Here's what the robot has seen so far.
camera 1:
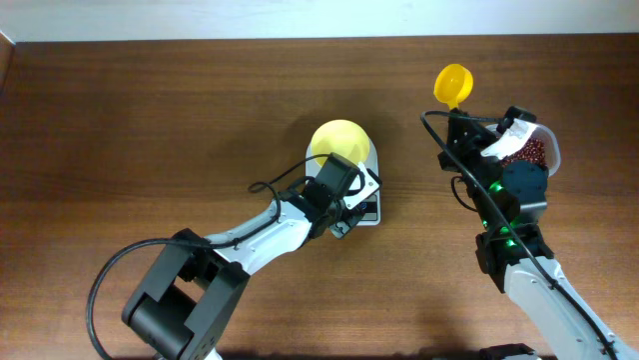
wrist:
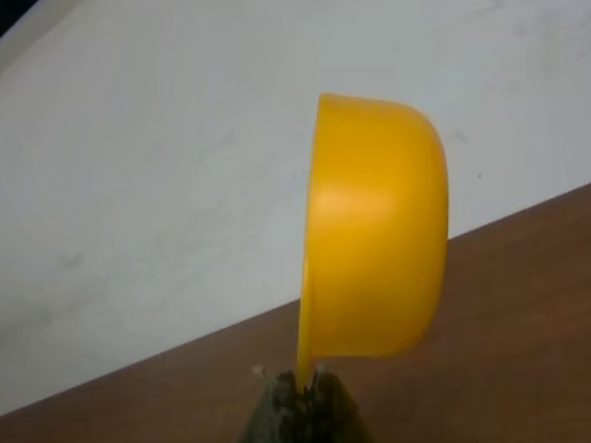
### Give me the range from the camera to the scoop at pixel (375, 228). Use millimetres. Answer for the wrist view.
approximately 92mm

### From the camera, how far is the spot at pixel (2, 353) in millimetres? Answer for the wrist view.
approximately 782mm

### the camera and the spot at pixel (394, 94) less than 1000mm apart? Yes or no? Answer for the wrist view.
yes

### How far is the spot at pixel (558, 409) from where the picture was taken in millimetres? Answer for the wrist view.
approximately 332mm

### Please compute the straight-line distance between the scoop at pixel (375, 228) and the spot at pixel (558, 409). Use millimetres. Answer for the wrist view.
approximately 306mm

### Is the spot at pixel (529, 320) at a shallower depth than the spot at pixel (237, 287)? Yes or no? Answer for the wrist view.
yes

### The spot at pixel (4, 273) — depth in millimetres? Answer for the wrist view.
approximately 676mm

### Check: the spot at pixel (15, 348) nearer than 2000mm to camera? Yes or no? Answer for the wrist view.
yes

